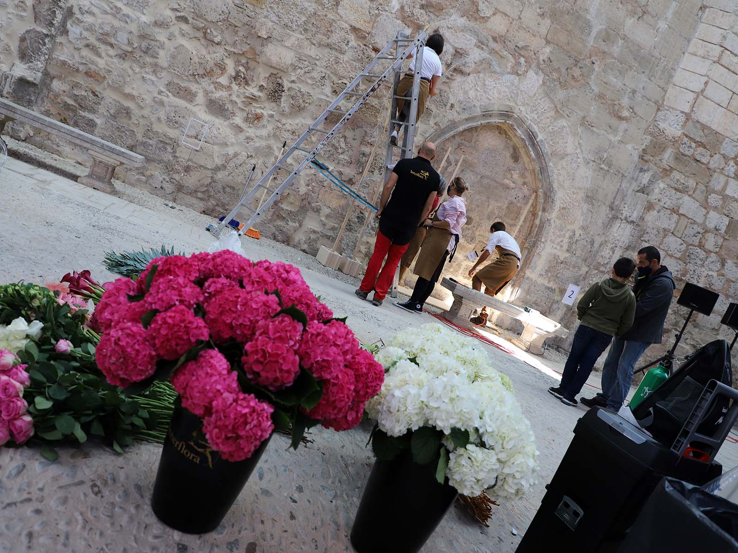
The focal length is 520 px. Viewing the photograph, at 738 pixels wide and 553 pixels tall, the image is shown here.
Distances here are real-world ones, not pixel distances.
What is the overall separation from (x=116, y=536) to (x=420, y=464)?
32.9 inches

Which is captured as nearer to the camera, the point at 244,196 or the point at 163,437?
the point at 163,437

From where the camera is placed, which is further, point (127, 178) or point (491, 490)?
point (127, 178)

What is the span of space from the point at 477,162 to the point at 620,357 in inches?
139

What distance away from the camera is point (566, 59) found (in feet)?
24.7

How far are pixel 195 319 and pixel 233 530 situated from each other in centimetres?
66

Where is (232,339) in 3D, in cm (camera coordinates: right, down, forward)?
(-34, 16, 127)

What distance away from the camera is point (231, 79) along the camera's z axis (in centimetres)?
618

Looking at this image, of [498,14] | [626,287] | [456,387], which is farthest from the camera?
[498,14]

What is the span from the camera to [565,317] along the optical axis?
27.0ft

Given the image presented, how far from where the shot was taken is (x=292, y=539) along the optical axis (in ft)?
4.98

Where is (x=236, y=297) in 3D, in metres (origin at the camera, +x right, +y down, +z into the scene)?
(-0.32, 0.05, 1.24)

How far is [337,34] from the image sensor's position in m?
6.34

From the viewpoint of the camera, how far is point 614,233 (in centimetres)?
813

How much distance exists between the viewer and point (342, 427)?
1.37m

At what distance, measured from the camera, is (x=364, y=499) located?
1.67 meters

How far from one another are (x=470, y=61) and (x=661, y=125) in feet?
11.2

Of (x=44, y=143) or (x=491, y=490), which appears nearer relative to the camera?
(x=491, y=490)

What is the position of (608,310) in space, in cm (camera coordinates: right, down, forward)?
(226, 32, 496)

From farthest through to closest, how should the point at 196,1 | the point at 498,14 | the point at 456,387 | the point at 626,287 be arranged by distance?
1. the point at 498,14
2. the point at 196,1
3. the point at 626,287
4. the point at 456,387

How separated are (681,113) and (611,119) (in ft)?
3.80

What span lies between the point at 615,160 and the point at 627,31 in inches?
73.7

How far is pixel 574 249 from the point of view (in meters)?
8.09
